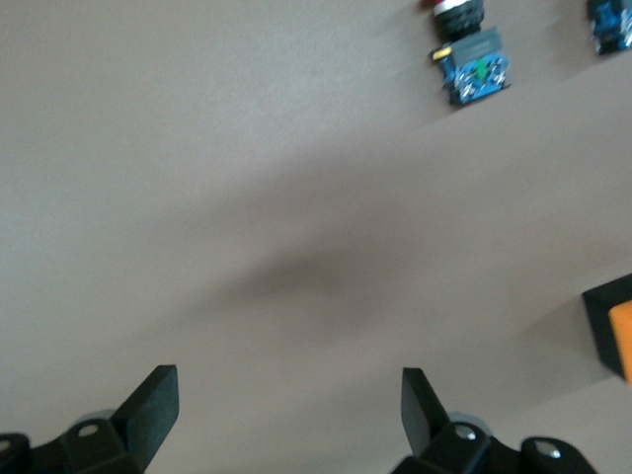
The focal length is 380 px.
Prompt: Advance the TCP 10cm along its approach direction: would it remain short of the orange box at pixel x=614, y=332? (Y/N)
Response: Y

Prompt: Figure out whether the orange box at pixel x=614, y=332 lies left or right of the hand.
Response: Right

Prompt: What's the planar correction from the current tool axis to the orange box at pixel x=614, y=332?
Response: Right 24.5cm; down 3.0cm

